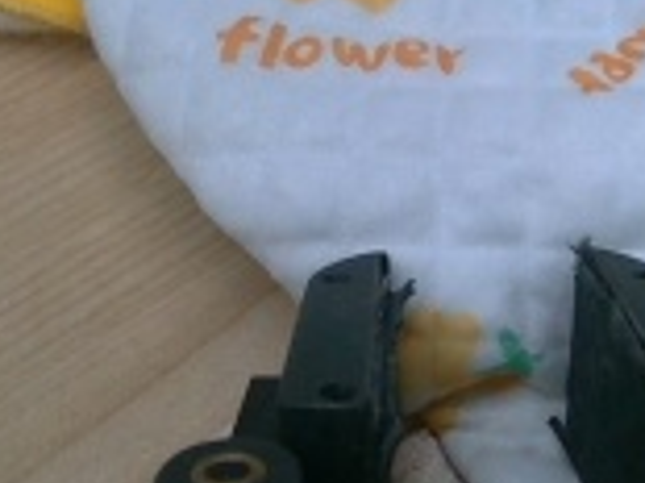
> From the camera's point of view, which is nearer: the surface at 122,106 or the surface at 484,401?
the surface at 484,401
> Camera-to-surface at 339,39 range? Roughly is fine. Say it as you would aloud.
eleven centimetres
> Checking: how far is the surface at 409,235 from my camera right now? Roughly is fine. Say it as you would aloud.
ten centimetres
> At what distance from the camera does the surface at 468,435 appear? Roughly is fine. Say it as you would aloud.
nine centimetres
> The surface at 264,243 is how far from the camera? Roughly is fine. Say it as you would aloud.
ten centimetres
